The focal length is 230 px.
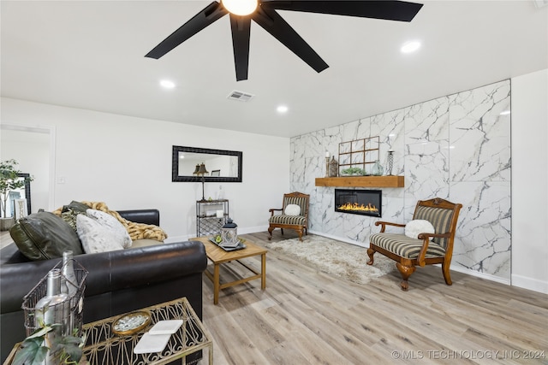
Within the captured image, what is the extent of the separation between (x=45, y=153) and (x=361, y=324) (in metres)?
9.20

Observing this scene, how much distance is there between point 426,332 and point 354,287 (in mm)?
827

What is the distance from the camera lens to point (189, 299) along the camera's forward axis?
154 centimetres

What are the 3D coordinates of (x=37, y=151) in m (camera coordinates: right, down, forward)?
(-6.94, -0.90, 6.71)

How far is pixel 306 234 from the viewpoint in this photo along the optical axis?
5164 millimetres

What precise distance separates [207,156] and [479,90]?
15.0ft

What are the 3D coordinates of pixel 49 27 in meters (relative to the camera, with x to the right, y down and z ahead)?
(-1.81, -1.25, 1.84)

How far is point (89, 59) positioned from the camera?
2285 mm

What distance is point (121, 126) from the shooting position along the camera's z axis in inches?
160

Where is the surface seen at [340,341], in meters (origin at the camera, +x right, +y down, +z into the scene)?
(0.50, 1.21, 1.73)

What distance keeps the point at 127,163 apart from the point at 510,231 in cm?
569

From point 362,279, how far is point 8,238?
6787mm

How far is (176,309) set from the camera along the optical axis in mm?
1313

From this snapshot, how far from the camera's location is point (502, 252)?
2.76 meters

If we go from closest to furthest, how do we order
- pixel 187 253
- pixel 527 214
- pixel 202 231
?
pixel 187 253 < pixel 527 214 < pixel 202 231

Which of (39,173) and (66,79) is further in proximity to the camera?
(39,173)

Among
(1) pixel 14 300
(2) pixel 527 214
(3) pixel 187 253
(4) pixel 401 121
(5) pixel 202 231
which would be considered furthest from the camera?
(5) pixel 202 231

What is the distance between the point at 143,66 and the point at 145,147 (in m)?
2.20

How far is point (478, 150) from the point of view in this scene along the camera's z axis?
2.97 metres

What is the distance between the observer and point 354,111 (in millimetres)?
3951

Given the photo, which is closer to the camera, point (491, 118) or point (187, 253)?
point (187, 253)

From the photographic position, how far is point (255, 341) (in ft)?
5.69
